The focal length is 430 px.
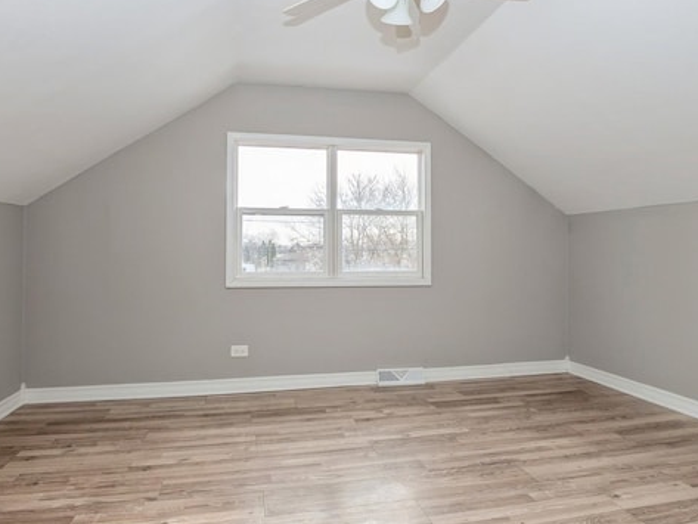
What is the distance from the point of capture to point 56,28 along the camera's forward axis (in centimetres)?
177

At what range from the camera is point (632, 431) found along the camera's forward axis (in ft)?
10.0

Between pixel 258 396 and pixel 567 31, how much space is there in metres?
3.29

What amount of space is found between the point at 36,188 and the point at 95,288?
2.85ft

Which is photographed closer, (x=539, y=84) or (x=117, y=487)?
(x=117, y=487)

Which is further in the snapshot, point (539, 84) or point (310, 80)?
point (310, 80)

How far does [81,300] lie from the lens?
334 centimetres

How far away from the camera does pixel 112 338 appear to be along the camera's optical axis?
3400 mm

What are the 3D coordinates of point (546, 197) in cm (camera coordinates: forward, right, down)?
(437, 189, -63)

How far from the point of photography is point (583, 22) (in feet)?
8.04

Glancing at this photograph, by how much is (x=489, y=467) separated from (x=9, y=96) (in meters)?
3.14

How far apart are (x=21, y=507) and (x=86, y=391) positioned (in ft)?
5.06

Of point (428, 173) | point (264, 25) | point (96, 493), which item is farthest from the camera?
point (428, 173)

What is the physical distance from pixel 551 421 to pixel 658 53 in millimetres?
2357

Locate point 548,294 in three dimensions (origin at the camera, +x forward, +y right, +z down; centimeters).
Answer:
(441, 192, 31)

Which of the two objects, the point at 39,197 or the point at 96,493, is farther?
the point at 39,197

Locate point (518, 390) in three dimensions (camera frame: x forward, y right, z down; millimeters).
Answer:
(3875, 1443, 1103)

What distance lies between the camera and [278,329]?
3.74 metres

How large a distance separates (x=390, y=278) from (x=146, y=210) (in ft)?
7.17

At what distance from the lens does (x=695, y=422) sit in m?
3.24

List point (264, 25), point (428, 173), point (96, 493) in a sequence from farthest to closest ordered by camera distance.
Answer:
point (428, 173)
point (264, 25)
point (96, 493)

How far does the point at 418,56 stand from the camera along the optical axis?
3.28m

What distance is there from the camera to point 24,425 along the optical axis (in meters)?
2.84
